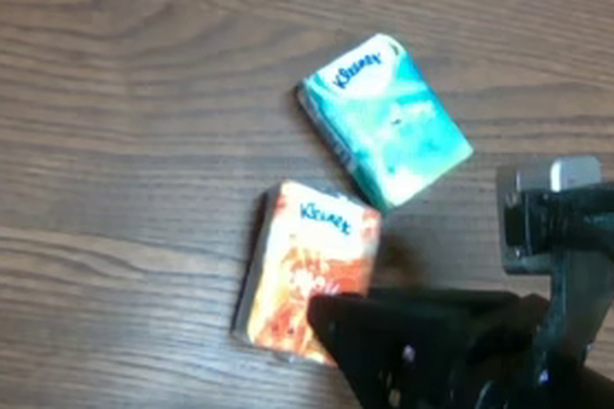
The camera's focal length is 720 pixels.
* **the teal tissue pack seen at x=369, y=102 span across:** 5.5 cm
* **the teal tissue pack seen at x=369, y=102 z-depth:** 33.7 cm
